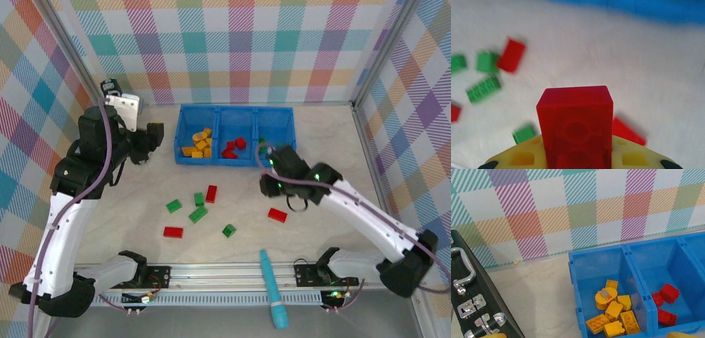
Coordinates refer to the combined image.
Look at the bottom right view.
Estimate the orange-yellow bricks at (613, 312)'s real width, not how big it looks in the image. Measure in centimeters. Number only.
3.3

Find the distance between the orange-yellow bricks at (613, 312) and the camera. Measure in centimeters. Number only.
50.4

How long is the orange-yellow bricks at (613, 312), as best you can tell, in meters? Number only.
0.049

